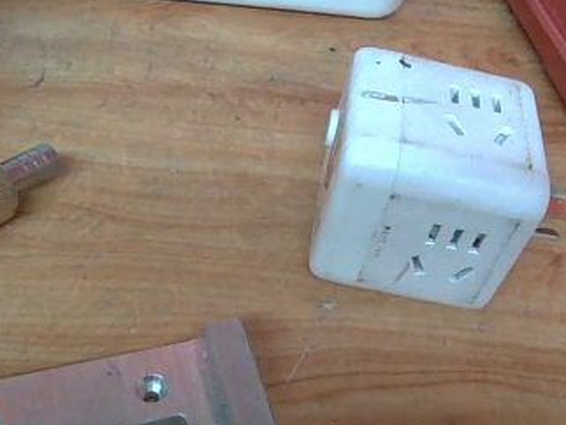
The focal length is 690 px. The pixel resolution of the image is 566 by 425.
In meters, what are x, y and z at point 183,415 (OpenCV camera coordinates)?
(-0.025, 0.051, 0.172)

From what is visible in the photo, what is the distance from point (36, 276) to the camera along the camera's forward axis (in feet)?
0.664

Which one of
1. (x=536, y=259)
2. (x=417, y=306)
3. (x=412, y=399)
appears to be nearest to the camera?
(x=412, y=399)

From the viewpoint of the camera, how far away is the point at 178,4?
0.308 m

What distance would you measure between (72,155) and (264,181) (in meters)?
0.066

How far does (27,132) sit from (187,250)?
0.074 meters

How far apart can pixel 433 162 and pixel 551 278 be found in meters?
0.086

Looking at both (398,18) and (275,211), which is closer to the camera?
(275,211)

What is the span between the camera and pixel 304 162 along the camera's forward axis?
9.94 inches

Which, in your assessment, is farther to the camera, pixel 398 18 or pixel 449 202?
pixel 398 18

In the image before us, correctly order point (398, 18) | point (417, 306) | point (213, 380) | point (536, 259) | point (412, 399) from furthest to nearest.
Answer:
point (398, 18) > point (536, 259) > point (417, 306) > point (412, 399) > point (213, 380)

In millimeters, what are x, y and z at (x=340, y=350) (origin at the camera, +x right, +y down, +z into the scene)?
(17, 41, 201)

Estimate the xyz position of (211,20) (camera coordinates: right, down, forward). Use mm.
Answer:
(-31, -85, 304)

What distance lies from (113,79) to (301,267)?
0.110 meters

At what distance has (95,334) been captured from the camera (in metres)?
0.192

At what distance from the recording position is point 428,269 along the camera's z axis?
0.656 feet

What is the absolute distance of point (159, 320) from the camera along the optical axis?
0.198 metres

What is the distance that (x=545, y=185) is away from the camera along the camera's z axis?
0.179 metres

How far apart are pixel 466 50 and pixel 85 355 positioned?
22.7 centimetres

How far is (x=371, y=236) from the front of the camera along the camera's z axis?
19.3 centimetres

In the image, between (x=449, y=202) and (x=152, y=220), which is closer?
(x=449, y=202)

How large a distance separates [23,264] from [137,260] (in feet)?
0.107

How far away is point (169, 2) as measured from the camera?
1.010ft
